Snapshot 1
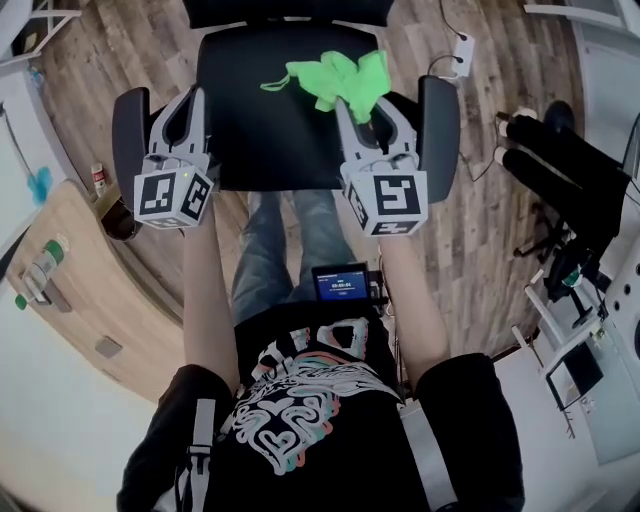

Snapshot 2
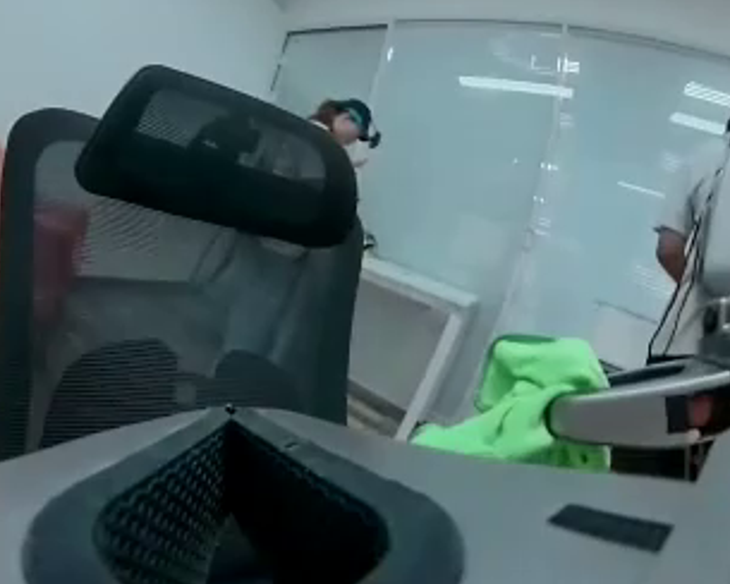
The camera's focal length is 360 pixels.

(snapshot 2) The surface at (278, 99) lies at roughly 8.7ft from the camera.
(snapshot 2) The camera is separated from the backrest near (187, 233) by 1.3ft.
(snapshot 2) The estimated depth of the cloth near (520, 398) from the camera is 0.7ft.
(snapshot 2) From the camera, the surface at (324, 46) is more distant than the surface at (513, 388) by 7.3ft.
